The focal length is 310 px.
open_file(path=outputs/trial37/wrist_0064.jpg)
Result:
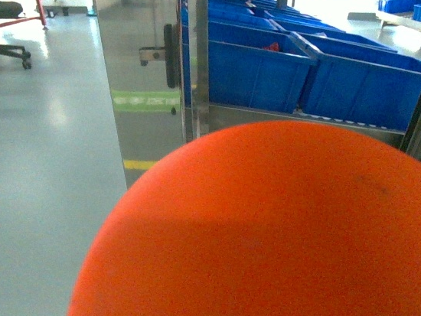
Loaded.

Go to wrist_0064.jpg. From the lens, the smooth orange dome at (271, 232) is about 6.6 centimeters away.
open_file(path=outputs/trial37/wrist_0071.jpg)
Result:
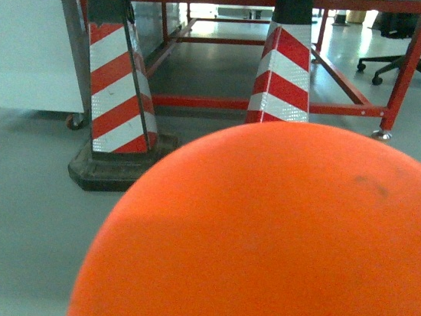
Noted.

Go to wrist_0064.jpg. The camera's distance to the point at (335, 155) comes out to 8.0 centimeters.
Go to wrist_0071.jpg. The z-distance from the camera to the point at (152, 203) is 8.3 centimeters.
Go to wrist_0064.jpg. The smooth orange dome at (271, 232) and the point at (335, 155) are 3.0 centimeters apart.
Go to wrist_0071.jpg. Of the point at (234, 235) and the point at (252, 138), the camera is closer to the point at (234, 235).
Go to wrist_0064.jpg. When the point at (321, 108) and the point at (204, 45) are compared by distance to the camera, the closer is the point at (204, 45).
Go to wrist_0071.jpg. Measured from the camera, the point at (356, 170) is 8.3 centimeters away.
